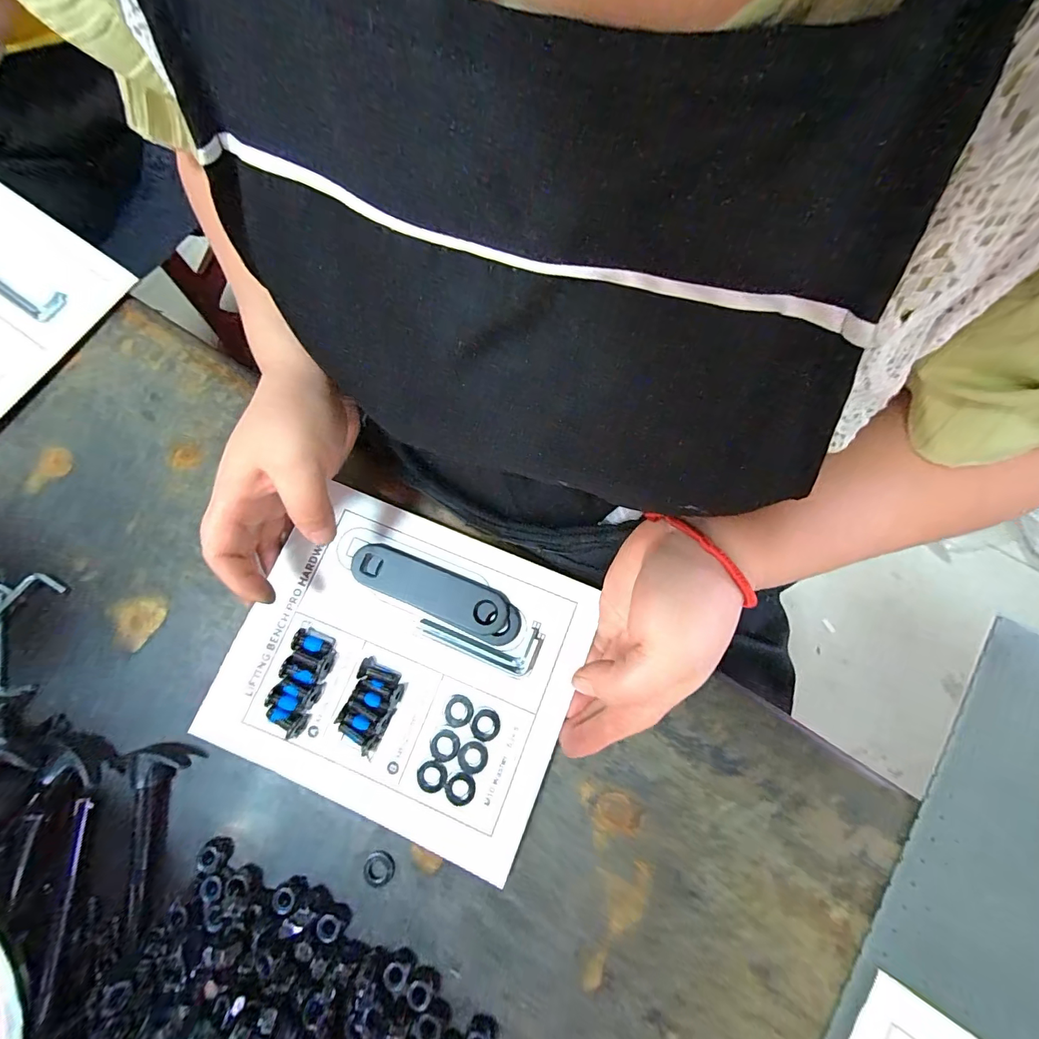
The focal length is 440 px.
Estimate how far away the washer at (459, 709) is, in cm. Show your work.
Opposite edges: (457, 694), (457, 728)
Real size ≈ 2.2 cm
Apparent size = 728 - 694 = 34 px
Depth = focal length * real size / apparent size = 440 * 2.2 / 34 = 28.5 cm
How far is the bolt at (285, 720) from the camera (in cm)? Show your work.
Opposite edges: (265, 715), (306, 726)
Real size ≈ 2.7 cm
Apparent size = sqrt((306 - 265)^2 + (726 - 715)^2) = 42 px
Depth = focal length * real size / apparent size = 440 * 2.7 / 42 = 28.3 cm
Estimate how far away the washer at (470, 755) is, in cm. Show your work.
Opposite edges: (472, 740), (472, 774)
Real size ≈ 2.2 cm
Apparent size = 774 - 740 = 34 px
Depth = focal length * real size / apparent size = 440 * 2.2 / 34 = 28.5 cm
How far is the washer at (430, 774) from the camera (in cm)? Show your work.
Opposite edges: (432, 759), (432, 793)
Real size ≈ 2.2 cm
Apparent size = 793 - 759 = 34 px
Depth = focal length * real size / apparent size = 440 * 2.2 / 34 = 28.5 cm
